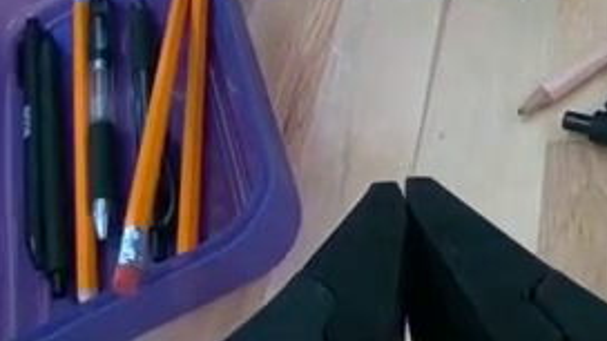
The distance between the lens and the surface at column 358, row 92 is 11 in.
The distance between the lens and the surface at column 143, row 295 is 9 in.
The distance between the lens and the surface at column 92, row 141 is 12 in.
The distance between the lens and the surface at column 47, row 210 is 12 in.
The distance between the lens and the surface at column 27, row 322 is 11 in.
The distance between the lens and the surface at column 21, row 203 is 12 in.
